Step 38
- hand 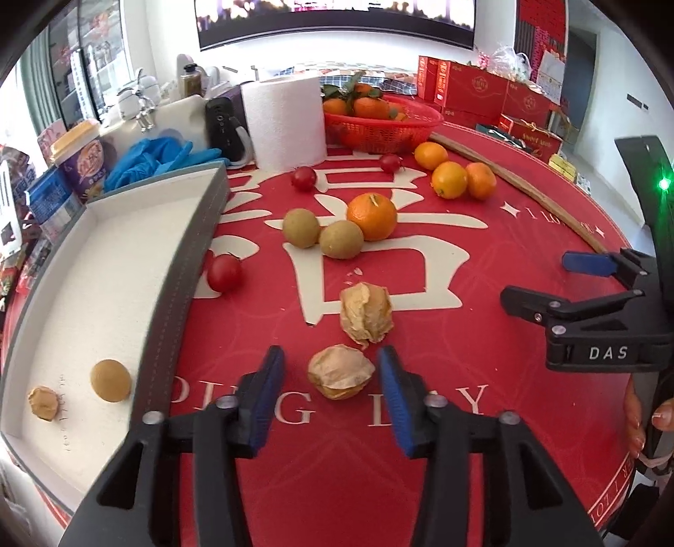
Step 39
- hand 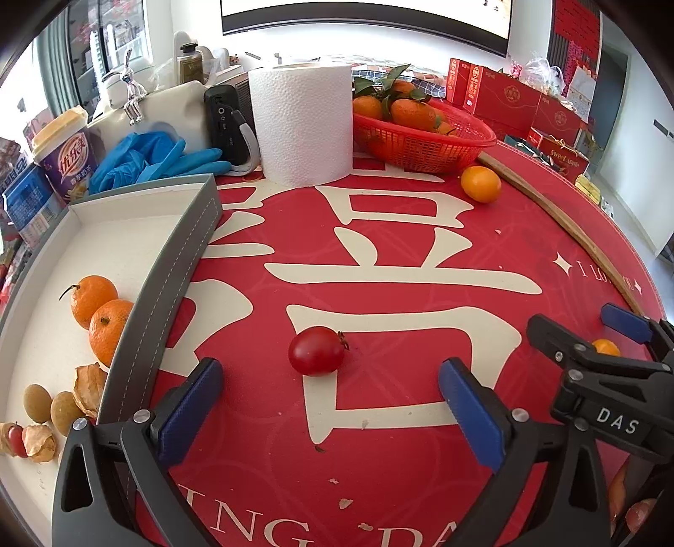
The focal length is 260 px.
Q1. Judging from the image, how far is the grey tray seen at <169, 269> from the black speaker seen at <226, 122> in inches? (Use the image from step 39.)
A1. About 6.2 inches, straight-line.

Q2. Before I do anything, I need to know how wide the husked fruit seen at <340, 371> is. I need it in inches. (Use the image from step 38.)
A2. About 1.0 inches, judging by the image.

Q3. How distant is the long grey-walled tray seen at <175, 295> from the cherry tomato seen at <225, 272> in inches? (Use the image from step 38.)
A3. About 1.3 inches, straight-line.

